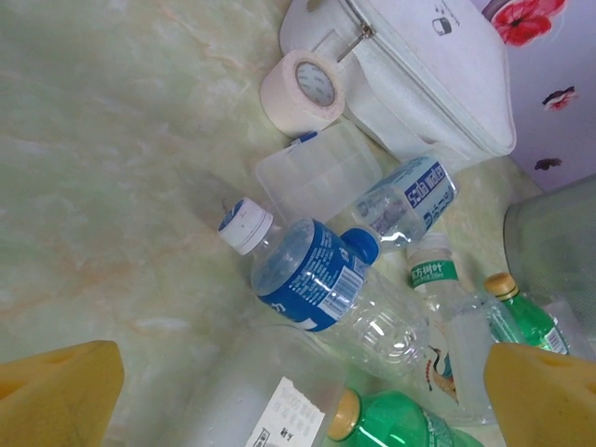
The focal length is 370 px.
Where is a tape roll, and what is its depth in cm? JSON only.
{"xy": [303, 88], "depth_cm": 29.5}
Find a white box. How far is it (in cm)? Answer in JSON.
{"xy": [419, 74], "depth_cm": 30.9}
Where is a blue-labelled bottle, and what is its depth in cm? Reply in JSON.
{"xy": [312, 279], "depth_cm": 21.2}
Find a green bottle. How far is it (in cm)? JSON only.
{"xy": [391, 419], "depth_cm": 22.5}
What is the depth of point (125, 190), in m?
0.221
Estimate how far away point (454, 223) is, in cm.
44.2
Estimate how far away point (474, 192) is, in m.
0.499
